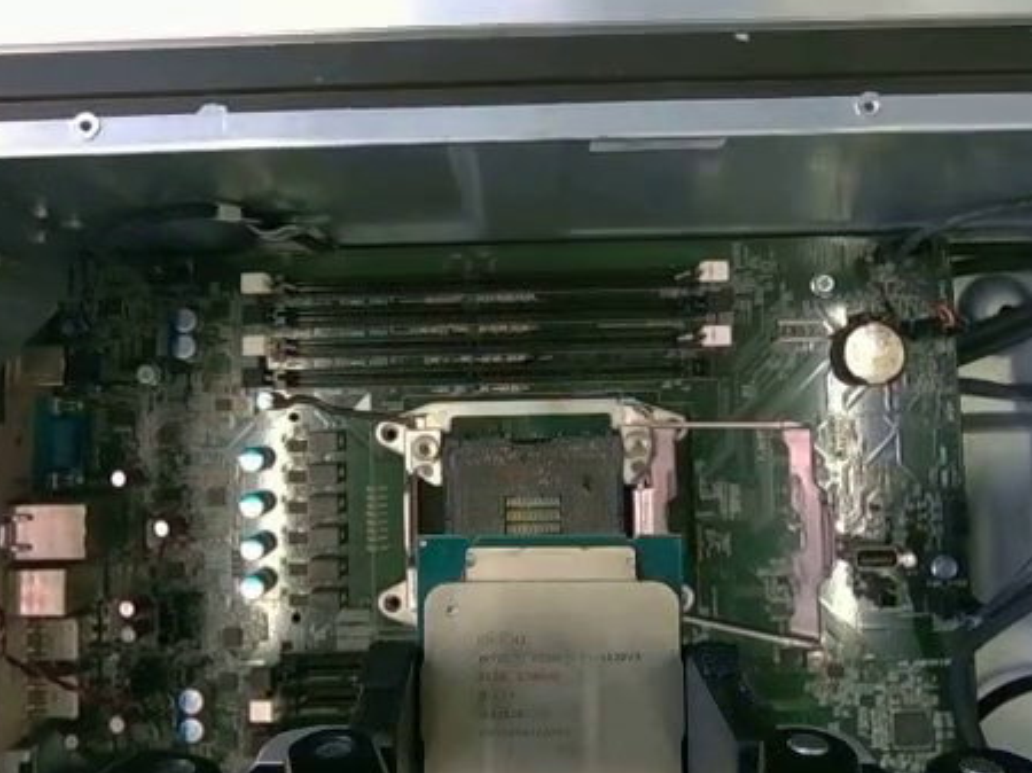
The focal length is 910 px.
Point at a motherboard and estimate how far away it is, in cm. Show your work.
Pixel: (280, 423)
Opposite edges: (26, 500), (964, 510)
Span in pixels = √((964 − 26)² + (510 − 500)²) = 938 px
Real span ≈ 30.0 cm
Depth = focal length × real span / span in pixels = 910 × 30.0 / 938 = 29.1 cm
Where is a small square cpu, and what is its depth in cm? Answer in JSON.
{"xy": [551, 641], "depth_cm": 15.0}
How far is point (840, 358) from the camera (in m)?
0.30
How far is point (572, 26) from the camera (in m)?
0.34
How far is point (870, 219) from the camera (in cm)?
28.8
